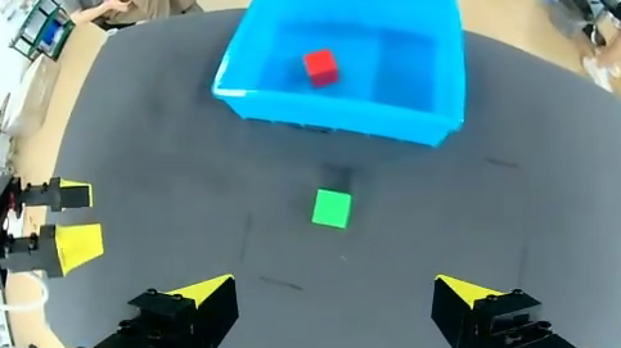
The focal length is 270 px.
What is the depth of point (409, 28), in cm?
28.9
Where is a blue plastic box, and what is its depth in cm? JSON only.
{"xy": [394, 37], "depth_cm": 29.6}
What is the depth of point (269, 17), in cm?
27.3
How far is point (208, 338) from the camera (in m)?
0.071
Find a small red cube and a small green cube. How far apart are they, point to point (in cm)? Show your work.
Small red cube: pixel (320, 63), depth: about 26.2 cm
Small green cube: pixel (331, 208), depth: about 23.9 cm
Difference in the image plane: about 14.8 cm
Depth difference = 26.2 - 23.9 = 2.3 cm
Straight-line distance = sqrt(difference in the image plane^2 + depth difference^2) = sqrt(14.8^2 + 2.3^2) = 15.0 cm
